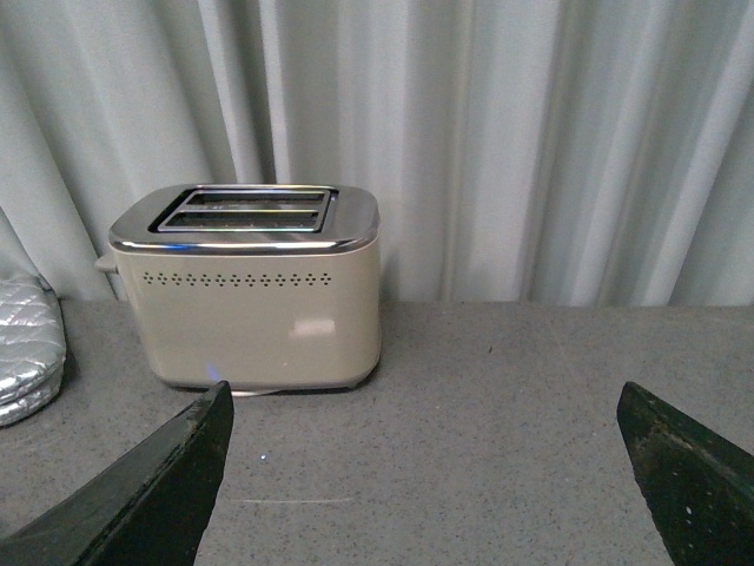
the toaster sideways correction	left: 11.9 centimetres
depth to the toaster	41.5 centimetres
